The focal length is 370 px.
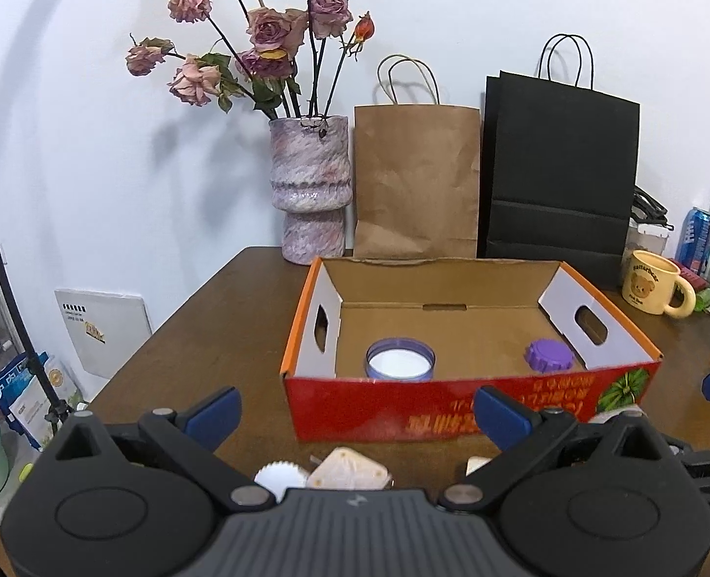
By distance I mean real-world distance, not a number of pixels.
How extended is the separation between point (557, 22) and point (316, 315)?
25.71 inches

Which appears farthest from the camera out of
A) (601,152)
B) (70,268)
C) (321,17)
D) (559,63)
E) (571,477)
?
(70,268)

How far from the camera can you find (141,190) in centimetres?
71.9

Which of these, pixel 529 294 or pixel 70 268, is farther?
pixel 70 268

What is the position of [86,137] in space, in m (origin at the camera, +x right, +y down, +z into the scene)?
(-0.670, -0.382, 0.673)

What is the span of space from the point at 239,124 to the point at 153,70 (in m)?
0.262

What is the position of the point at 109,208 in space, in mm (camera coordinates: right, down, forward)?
(-615, -205, 750)

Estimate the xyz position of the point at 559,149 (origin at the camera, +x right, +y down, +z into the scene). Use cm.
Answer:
(31.1, -21.5, 46.6)

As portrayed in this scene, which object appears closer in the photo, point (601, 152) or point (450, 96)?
point (601, 152)

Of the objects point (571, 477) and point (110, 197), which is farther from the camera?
point (110, 197)

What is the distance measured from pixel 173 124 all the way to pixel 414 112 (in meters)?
0.494

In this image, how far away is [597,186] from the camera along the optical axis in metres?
0.471

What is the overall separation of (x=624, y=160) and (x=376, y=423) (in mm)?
547

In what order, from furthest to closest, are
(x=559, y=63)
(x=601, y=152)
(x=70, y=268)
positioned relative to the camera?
(x=70, y=268) → (x=559, y=63) → (x=601, y=152)

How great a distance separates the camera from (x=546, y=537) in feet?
0.139

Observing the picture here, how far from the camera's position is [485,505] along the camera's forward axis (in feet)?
0.180

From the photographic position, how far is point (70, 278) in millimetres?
870

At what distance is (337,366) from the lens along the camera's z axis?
36.3cm

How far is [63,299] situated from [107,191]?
0.461 m

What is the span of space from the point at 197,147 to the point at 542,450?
769mm

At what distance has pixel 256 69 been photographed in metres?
0.404

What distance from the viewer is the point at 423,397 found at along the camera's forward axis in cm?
24.6

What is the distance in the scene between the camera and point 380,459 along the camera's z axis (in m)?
0.260
